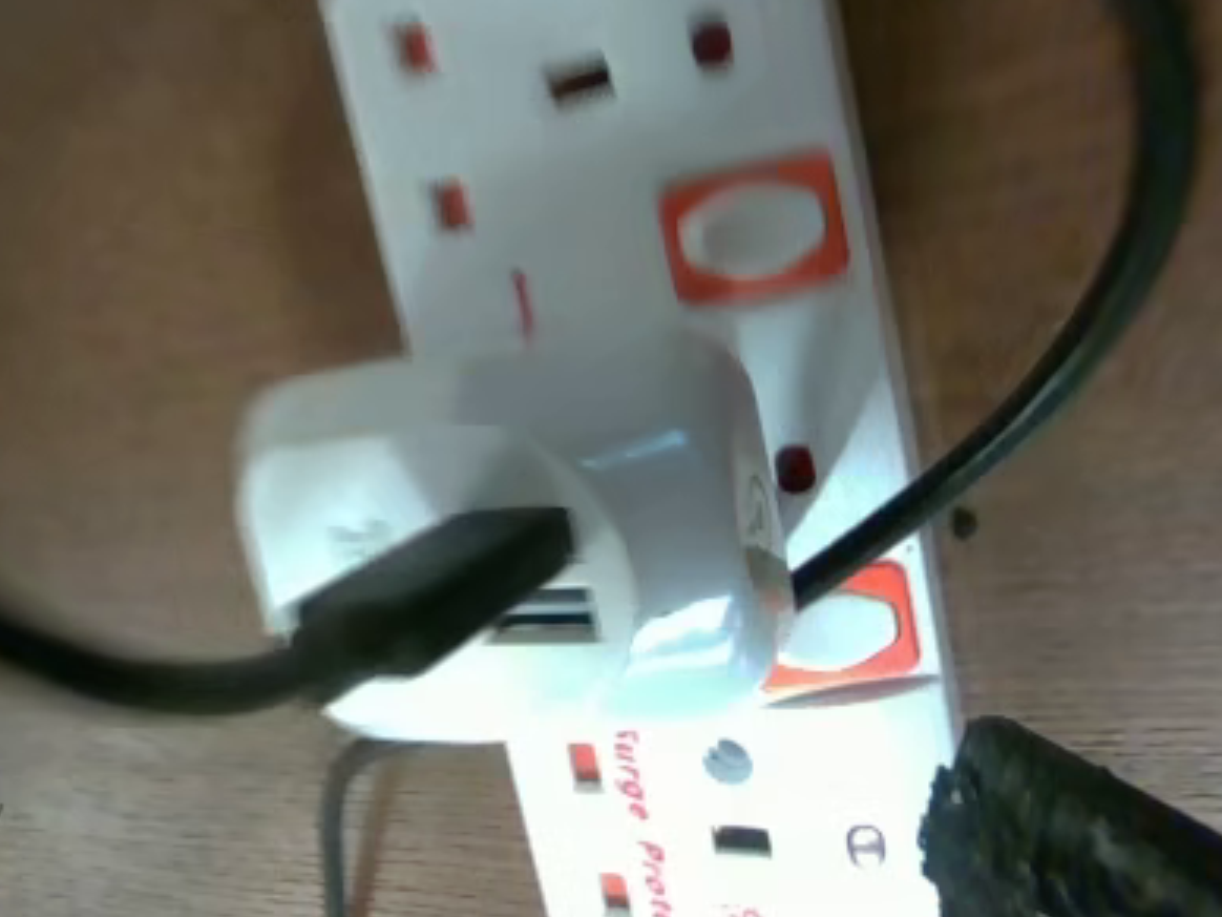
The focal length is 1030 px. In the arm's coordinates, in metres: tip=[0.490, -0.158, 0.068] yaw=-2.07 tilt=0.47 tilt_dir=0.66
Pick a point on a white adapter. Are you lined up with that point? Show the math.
White adapter: pixel (606, 430)
Spot straight below the gripper: (547, 655)
Offset right in the picture ≈ 0.005 m
Offset up in the picture ≈ 0.026 m
Picture right, in the arm's axes = (cos(yaw), sin(yaw)) = (cos(-2.07), sin(-2.07)) = (-0.479, -0.878)
Picture up, in the arm's axes = (-sin(yaw), cos(yaw)) = (0.878, -0.479)
Move = offset right × picture right + offset up × picture up = 0.005 × (-0.479, -0.878) + 0.026 × (0.878, -0.479) = (0.020, -0.017) m
Target = tip + move = (0.490, -0.158) + (0.020, -0.017) = (0.510, -0.175) m
Length of the move = √(0.020² + (-0.017)²) = 0.026 m
Lined up (within 0.02 m)? 0.026 ≥ 0.02, so no
